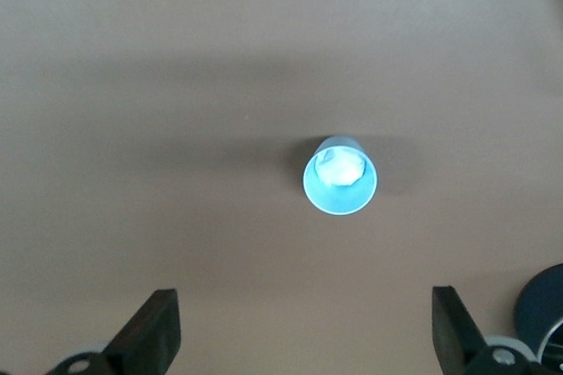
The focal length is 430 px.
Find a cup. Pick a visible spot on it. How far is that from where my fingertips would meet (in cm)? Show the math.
Where the fingertips would meet: at (307, 293), depth ≈ 16.4 cm
Cup: at (341, 174), depth ≈ 50.7 cm
Ahead = object depth − fingertip depth = 50.7 − 16.4 = 34.3 cm
Right of the fingertips ≈ 1.7 cm
Down from the fingertips ≈ -1.5 cm
Total distance = √(ahead² + right² + down²) = √(34.3² + 1.7² + (-1.5)²) = 34.4 cm
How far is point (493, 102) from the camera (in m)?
0.506
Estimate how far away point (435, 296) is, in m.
0.143
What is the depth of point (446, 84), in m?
0.501
